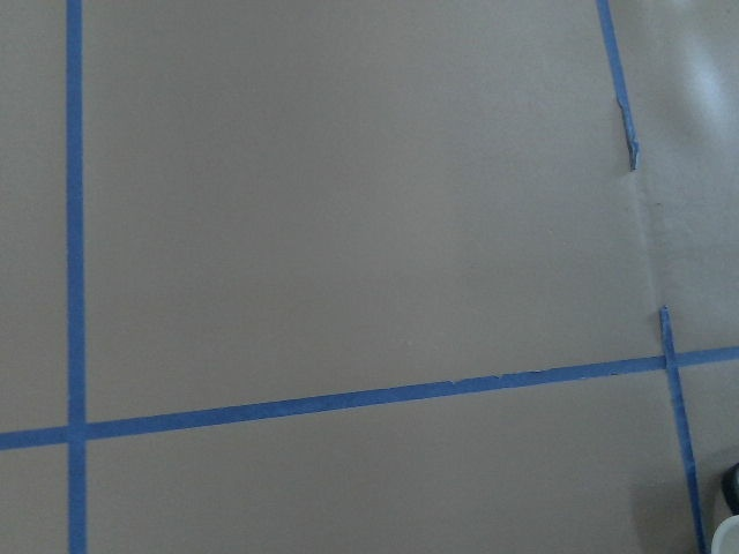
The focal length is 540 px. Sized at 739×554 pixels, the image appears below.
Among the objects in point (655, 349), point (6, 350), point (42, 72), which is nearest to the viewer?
point (6, 350)

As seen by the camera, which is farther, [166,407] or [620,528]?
[620,528]

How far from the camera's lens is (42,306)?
32.9 centimetres

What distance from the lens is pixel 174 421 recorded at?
0.330m

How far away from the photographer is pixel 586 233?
0.402 metres

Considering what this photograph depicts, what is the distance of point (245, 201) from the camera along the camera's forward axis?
362 millimetres

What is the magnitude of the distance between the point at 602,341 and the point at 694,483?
0.393 feet

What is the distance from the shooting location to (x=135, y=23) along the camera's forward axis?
0.371 m

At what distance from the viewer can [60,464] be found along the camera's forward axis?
12.43 inches

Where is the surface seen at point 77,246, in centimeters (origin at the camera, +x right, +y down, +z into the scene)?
(-18.4, -2.1, 33.8)

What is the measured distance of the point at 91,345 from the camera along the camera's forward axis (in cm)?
33.0

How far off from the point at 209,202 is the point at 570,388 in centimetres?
28.1

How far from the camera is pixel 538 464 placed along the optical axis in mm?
365

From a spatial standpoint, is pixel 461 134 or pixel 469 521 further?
pixel 461 134

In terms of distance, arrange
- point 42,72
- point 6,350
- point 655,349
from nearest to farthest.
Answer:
point 6,350 → point 42,72 → point 655,349

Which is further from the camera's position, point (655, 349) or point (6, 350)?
point (655, 349)

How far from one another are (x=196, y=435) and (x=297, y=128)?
216mm

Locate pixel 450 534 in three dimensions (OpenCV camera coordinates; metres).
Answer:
(0.053, 0.166, 0.347)

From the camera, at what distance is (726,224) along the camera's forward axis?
0.424 m

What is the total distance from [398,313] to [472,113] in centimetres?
16.3

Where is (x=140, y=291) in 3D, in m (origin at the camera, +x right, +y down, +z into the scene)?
(-0.146, 0.008, 0.340)

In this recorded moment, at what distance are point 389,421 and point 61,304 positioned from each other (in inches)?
8.64

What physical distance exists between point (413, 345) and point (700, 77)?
1.097 feet
